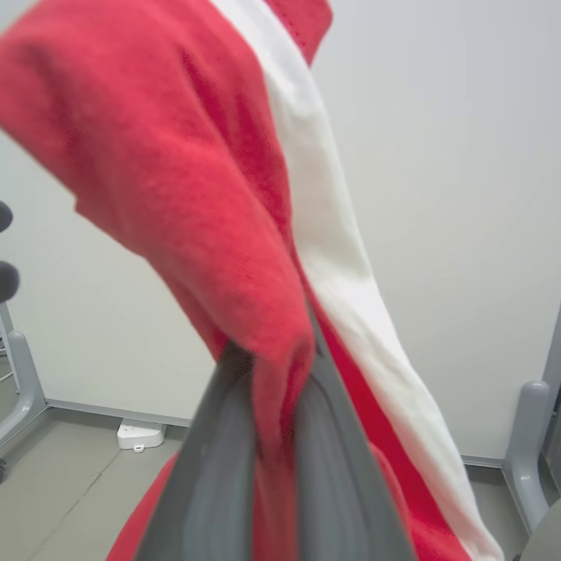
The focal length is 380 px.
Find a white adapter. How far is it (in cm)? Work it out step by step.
Position in the image: (138, 435)
Edges: (117, 433), (163, 439)
Apparent size = √((163 − 117)² + (439 − 433)²) = 46 px
Physical size ≈ 9.8 cm
Depth = focal length × physical size ÷ apparent size = 380 × 9.8 ÷ 46 = 81.0 cm
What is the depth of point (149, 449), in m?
0.794
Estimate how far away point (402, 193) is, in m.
0.518
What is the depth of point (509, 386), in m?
0.587
